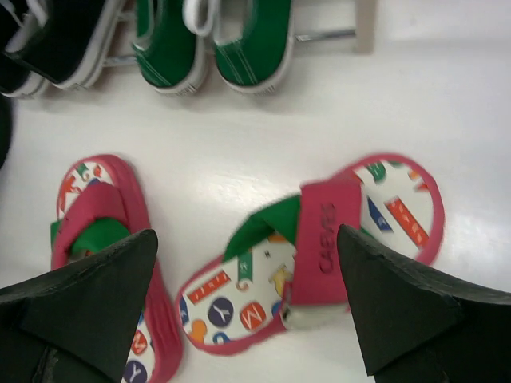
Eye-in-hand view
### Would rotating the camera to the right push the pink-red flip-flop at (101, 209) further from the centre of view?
yes

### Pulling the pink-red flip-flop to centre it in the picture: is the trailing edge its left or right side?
left

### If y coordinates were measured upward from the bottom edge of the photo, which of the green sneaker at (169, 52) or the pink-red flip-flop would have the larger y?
the green sneaker

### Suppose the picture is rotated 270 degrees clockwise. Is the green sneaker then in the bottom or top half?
bottom

